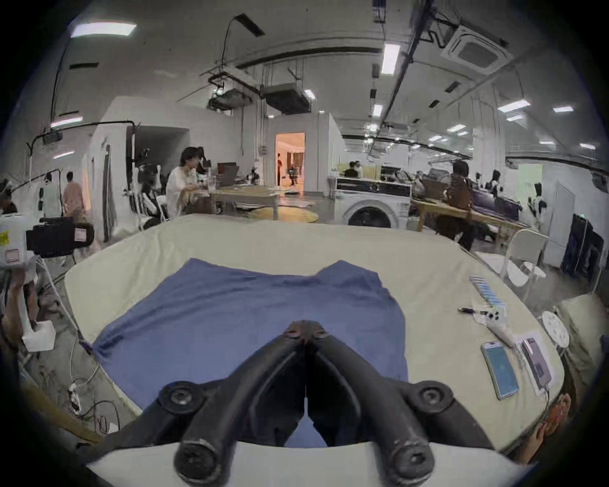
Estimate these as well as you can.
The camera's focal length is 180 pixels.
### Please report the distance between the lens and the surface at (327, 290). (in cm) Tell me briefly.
Depth: 47 cm.

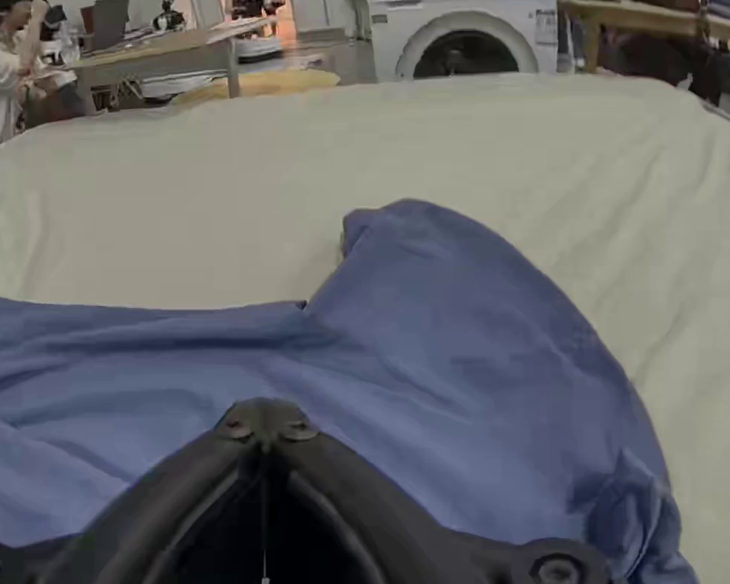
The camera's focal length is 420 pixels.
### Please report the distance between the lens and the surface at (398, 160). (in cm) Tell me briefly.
Depth: 55 cm.

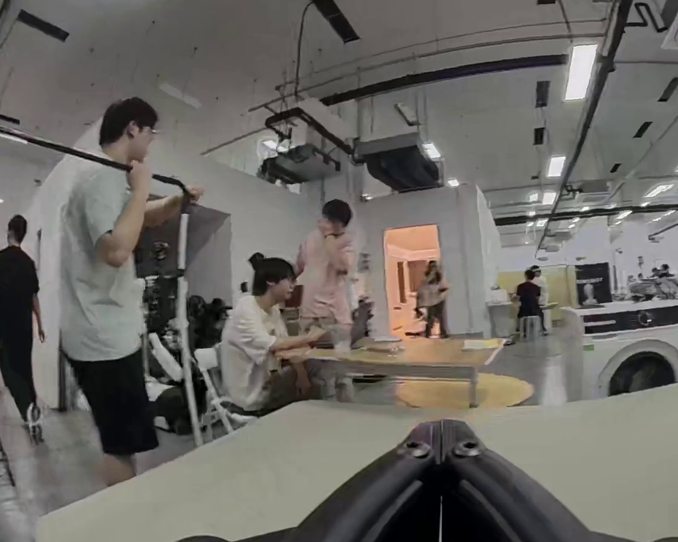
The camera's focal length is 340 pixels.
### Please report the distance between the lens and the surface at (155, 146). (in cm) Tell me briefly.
Depth: 408 cm.

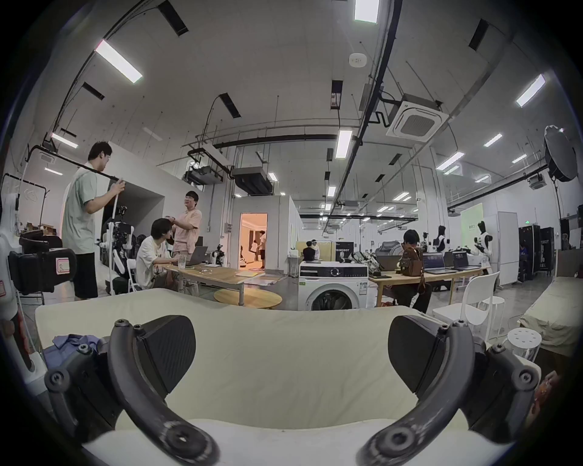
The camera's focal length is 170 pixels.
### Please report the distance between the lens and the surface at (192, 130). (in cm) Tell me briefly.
Depth: 504 cm.

